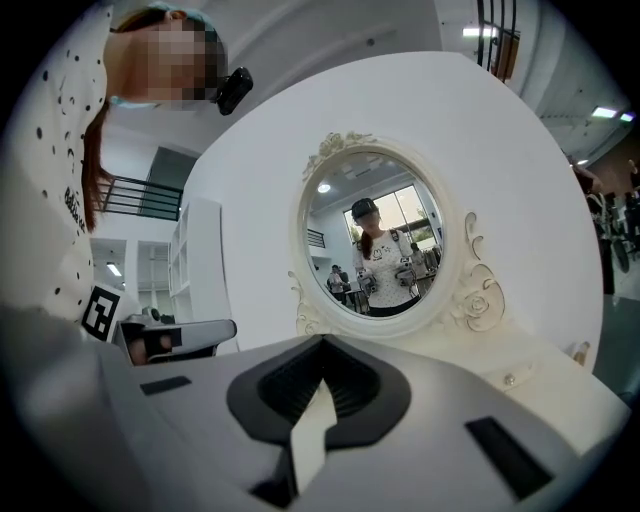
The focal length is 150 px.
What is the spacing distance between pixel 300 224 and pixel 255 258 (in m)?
0.363

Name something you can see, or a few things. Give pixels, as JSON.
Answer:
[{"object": "mirror", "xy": [375, 236]}]

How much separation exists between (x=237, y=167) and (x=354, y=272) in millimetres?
1160

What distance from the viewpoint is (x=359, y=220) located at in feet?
1.540

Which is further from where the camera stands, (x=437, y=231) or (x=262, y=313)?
(x=262, y=313)

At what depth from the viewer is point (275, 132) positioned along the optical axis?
2.406 ft

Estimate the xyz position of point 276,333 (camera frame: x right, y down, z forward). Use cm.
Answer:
(-21.9, 35.9, 67.5)

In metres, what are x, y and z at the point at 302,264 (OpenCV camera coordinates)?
(-0.068, 0.018, 0.532)

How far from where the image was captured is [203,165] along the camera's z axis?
5.401 feet

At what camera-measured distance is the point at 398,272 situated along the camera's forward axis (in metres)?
0.402

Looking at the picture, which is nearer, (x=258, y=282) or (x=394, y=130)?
(x=394, y=130)

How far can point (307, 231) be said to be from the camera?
22.09 inches

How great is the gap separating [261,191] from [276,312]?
63.7 centimetres

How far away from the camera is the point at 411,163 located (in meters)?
0.350

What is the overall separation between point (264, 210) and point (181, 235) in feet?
2.921

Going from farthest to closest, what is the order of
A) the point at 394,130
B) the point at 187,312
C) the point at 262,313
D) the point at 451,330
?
the point at 187,312
the point at 262,313
the point at 394,130
the point at 451,330

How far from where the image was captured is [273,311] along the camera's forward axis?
0.685 metres

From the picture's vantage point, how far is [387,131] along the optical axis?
15.30 inches
